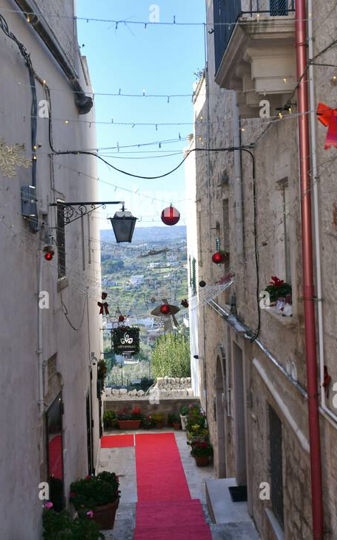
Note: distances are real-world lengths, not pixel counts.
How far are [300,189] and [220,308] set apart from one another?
727cm

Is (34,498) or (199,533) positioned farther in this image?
(199,533)

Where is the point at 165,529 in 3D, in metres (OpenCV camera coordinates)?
(-0.04, 4.08, 11.19)

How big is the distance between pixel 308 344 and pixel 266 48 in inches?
113

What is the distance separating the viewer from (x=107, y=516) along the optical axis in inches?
430

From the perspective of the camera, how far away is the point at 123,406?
21038mm

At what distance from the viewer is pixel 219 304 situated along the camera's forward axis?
14215mm

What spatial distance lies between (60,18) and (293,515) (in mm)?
8978

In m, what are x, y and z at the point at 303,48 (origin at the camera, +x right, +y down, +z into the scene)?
(1.24, -2.03, 6.34)

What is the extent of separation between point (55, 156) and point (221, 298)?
15.6ft

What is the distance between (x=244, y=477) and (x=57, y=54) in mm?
7597

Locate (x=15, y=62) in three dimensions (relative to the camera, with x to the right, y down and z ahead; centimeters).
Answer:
(-181, -245, 811)

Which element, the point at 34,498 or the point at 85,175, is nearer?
the point at 34,498

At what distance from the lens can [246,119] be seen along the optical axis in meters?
10.00

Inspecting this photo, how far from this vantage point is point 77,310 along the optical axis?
1351cm

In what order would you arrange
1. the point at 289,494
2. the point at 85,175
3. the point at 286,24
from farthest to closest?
the point at 85,175
the point at 289,494
the point at 286,24

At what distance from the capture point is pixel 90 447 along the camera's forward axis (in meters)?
15.3

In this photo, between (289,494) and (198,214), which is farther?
(198,214)

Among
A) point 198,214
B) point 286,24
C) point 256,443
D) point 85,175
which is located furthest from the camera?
point 198,214

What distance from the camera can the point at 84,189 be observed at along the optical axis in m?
15.9

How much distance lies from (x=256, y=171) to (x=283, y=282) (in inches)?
88.0

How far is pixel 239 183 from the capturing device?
35.1ft

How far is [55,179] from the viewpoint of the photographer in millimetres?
10854
